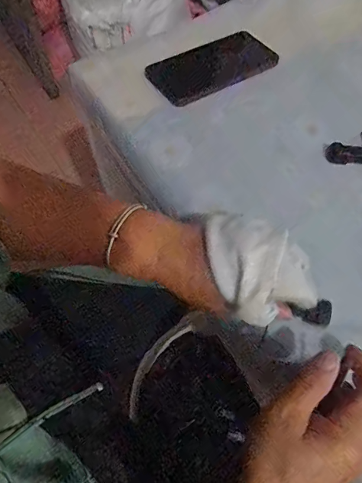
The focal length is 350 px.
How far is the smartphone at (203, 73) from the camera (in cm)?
45.3
